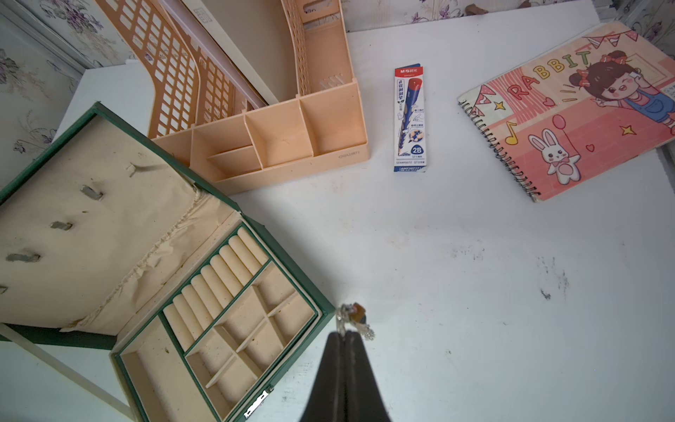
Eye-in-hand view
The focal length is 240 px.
Prompt: Please report the distance between the lens and pixel (137, 261).
Response: Close to 0.290 m.

Prompt: Work out whether pixel (332, 128) or pixel (551, 366) is the more distant one.
Response: Pixel (332, 128).

Prompt: Is pixel (268, 326) nearer the camera than pixel (391, 227), or is it the reverse?
Response: It looks like pixel (268, 326) is nearer.

Prompt: depth from camera for pixel (207, 197)
Response: About 0.303 m from the camera.

